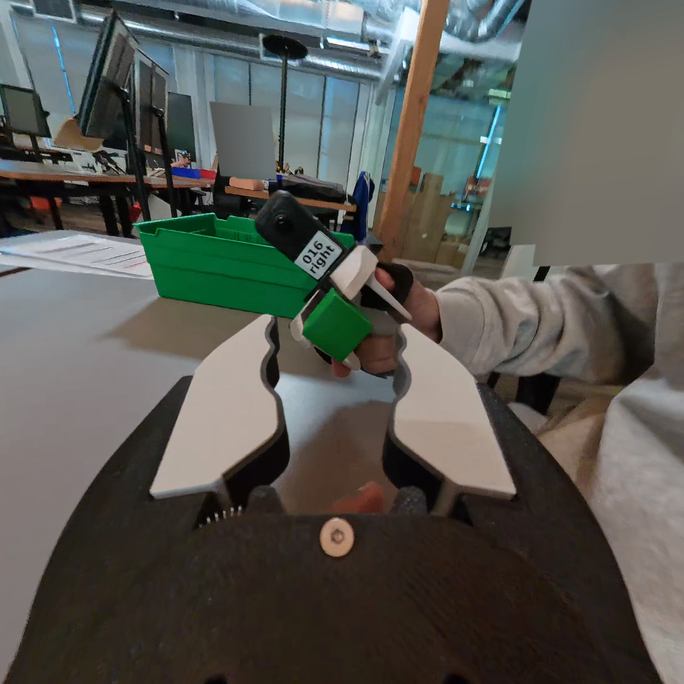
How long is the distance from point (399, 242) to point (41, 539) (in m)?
4.495

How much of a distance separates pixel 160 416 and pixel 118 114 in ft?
4.602

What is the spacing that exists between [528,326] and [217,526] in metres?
0.336

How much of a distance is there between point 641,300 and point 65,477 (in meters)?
0.460

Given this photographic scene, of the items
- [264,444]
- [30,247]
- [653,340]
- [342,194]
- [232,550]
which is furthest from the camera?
[342,194]

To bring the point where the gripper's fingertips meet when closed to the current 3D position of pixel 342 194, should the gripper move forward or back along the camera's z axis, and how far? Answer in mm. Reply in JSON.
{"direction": "forward", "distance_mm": 1516}

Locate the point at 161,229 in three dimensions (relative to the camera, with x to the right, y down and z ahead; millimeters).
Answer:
(-234, -145, 372)

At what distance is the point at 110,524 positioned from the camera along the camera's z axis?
56mm

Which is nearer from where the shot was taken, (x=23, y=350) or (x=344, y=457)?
(x=344, y=457)

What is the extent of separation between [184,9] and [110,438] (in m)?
6.313

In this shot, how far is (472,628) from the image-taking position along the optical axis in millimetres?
40

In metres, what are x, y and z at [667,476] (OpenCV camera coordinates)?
(0.222, 0.092, 0.195)

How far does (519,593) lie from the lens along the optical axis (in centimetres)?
4.4

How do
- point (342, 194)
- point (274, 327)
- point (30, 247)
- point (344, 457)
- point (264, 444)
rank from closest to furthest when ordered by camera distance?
point (264, 444) < point (274, 327) < point (344, 457) < point (30, 247) < point (342, 194)

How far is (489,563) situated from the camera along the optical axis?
0.153ft

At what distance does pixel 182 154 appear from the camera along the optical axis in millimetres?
4143

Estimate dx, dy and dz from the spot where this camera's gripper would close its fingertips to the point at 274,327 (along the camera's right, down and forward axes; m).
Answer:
(-0.027, 0.003, -0.022)

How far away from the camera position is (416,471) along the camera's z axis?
68 mm

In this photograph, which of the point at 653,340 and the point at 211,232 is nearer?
the point at 653,340

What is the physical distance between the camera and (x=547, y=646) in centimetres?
3.9

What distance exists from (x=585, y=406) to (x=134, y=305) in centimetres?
56.6

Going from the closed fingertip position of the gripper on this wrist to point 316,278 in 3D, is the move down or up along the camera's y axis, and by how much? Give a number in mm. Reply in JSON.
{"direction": "up", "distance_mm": 55}

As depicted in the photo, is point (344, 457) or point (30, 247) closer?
point (344, 457)

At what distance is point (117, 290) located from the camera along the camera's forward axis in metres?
0.433

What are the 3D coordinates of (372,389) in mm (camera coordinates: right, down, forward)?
(32, 50, 303)

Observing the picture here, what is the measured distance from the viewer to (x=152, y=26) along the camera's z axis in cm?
478.0

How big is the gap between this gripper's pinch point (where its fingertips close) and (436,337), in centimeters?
17.9
